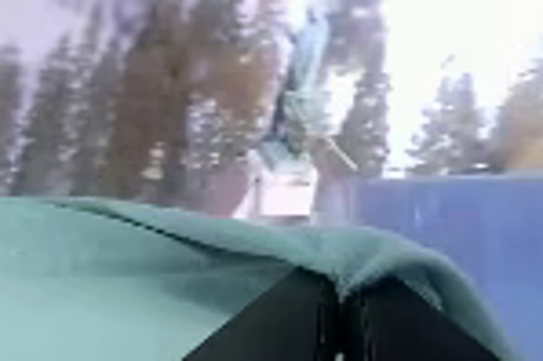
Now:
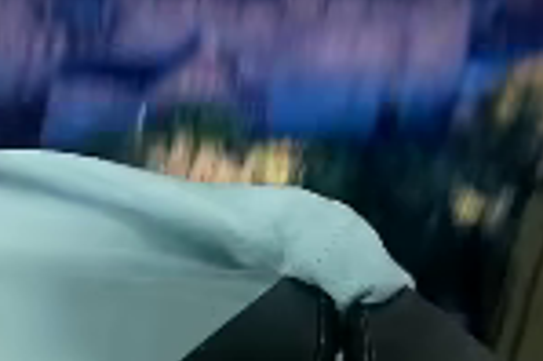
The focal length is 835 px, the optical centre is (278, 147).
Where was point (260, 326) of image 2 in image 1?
on the gripper
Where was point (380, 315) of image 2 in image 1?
on the gripper
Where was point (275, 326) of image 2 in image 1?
on the gripper
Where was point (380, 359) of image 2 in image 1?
on the gripper
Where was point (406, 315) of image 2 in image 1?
on the gripper
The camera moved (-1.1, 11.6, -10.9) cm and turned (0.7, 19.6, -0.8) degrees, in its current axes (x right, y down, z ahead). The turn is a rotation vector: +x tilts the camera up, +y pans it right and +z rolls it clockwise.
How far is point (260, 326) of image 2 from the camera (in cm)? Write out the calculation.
Same point in image 1: it moves with the camera, so can't triangulate
Depth ≈ 12.5 cm
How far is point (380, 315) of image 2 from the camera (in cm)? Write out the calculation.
Same point in image 1: it moves with the camera, so can't triangulate
Depth ≈ 13.2 cm
